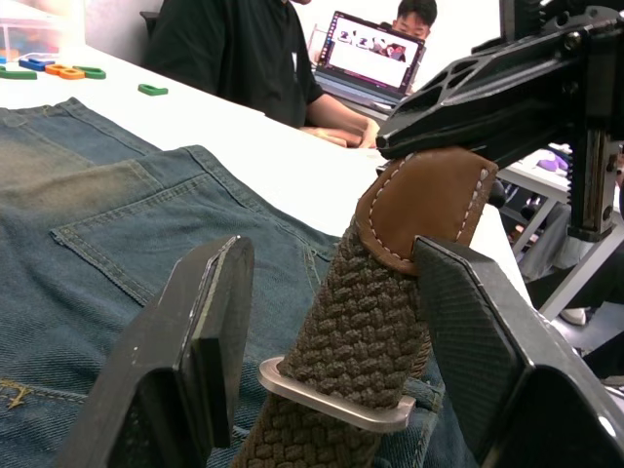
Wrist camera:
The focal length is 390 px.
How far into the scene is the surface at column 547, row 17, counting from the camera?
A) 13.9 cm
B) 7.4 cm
A)

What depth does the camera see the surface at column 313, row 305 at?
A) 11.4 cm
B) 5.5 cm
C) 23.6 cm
A)

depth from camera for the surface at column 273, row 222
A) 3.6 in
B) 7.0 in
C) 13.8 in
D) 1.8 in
C)

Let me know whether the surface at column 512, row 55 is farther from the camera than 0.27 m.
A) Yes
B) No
B)

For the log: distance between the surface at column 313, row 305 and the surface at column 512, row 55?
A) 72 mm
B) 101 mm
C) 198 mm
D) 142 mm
B)

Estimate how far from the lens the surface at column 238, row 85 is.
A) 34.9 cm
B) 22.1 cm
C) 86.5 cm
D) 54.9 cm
C)

